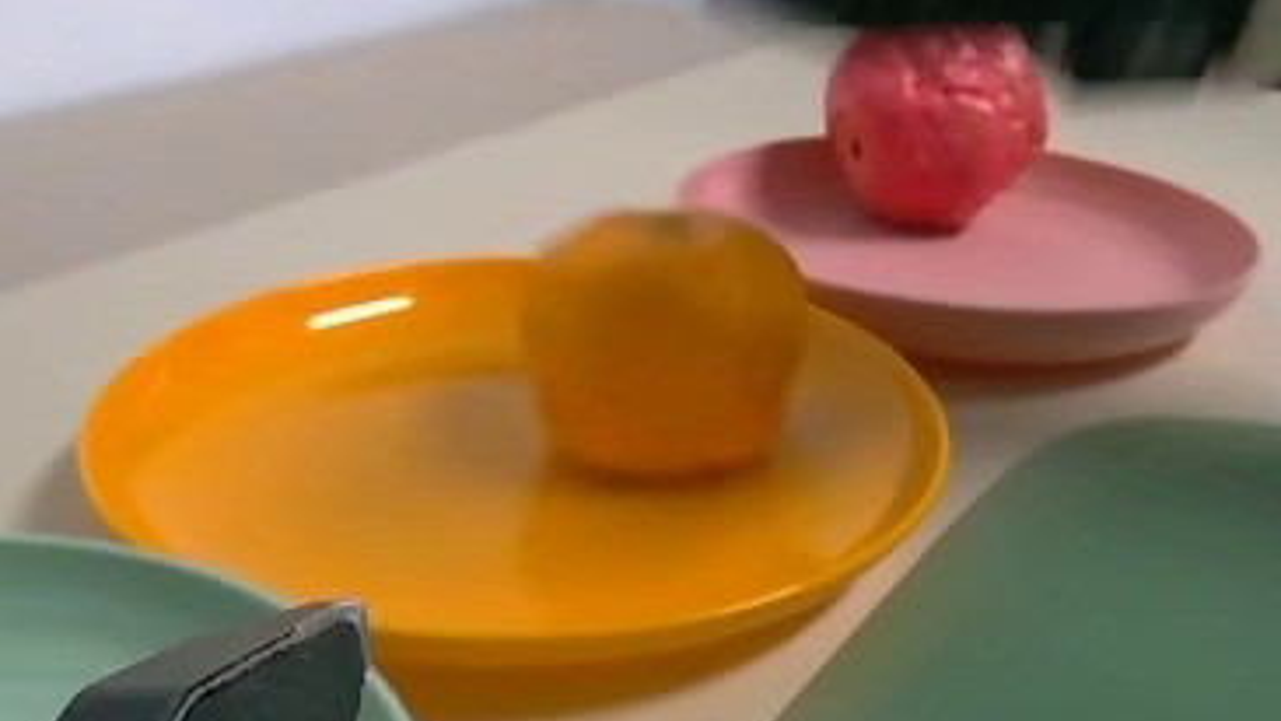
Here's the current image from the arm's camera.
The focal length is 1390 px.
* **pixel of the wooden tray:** not found
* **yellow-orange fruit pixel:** <666, 337>
